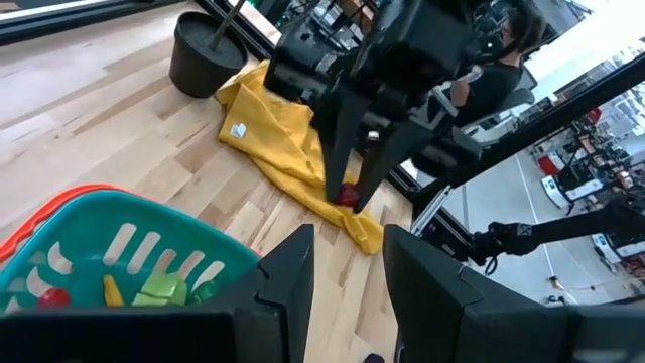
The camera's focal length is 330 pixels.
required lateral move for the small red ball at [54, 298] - left
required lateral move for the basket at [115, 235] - left
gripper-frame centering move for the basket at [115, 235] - left: 23.9 centimetres, then down: 11.8 centimetres
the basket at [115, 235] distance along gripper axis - 21.6 centimetres
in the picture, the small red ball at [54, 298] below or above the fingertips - below
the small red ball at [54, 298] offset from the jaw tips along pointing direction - 15.3 centimetres
